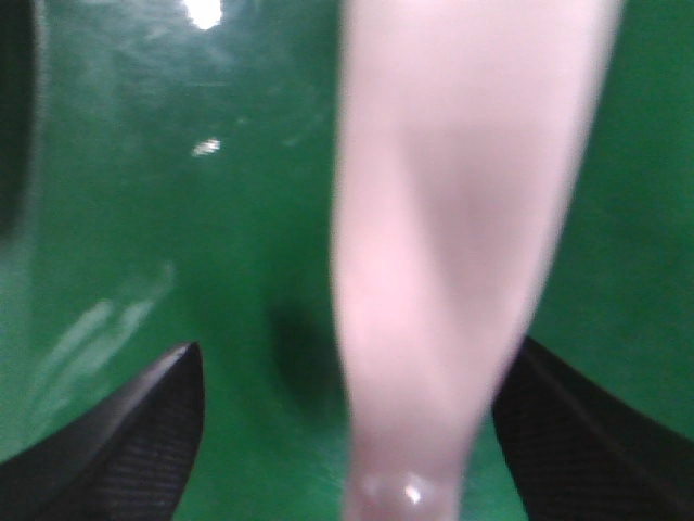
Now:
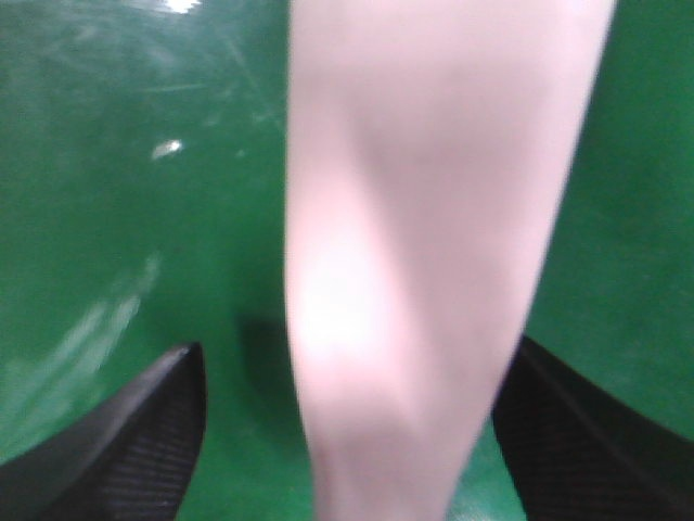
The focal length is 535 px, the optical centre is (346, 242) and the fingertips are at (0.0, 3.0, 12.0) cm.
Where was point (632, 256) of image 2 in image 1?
[635, 253]
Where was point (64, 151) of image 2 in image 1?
[130, 134]
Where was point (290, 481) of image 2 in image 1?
[313, 471]
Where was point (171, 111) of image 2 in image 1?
[225, 103]
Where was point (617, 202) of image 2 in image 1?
[621, 201]
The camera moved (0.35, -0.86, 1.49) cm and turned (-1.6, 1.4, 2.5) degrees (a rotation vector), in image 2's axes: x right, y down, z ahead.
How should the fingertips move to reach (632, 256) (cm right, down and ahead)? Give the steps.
Same point in image 1: (635, 253)
Lens distortion: small
Corrected for the turn = (635, 253) rotated by (1.6, -1.4, -2.5) degrees = (618, 226)
Disparity in y = 226 − 256 = -30 px
Pixels from centre = 226 − 242 = -16 px
Depth = (focal length × move down − pixels from centre × move ahead) ÷ disparity = (535 × (-0.86) − (-16) × 1.49) ÷ (-30) = (-460.1 − (-23.84)) ÷ (-30) = -436.26 ÷ (-30) = 14.5 cm
Right of the camera = (x − centre x) × depth ÷ focal length = (632 − 346) × 14.5 ÷ 535 = 7.8 cm
Down from the camera = (y − centre y) × depth ÷ focal length = (256 − 242) × 14.5 ÷ 535 = 0.4 cm
From the fingertips = (right, down, depth) − fingertips = (7.8, 0.4, 14.5) − (0.0, 3.0, 12.0) = (7.8, -2.6, 2.5) cm
Would closing now pinch that exact spot? no
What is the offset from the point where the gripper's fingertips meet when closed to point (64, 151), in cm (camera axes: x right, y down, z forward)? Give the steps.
Same point in image 1: (130, 134)
Lens distortion: small
Corrected for the turn = (130, 134) rotated by (1.6, -1.4, -2.5) degrees = (108, 127)
Disparity in x = 108 − 64 = 44 px
Pixels from centre = 108 − 346 = -238 px
Depth = (focal length × move right − pixels from centre × move ahead) ÷ disparity = (535 × 0.35 − (-238) × 1.49) ÷ 44 = (187.25 − (-354.62)) ÷ 44 = 541.87 ÷ 44 = 12.3 cm
Right of the camera = (x − centre x) × depth ÷ focal length = (64 − 346) × 12.3 ÷ 535 = -6.5 cm
Down from the camera = (y − centre y) × depth ÷ focal length = (151 − 242) × 12.3 ÷ 535 = -2.1 cm
From the fingertips = (right, down, depth) − fingertips = (-6.5, -2.1, 12.3) − (0.0, 3.0, 12.0) = (-6.5, -5.1, 0.3) cm
Would closing now pinch that exact spot? no
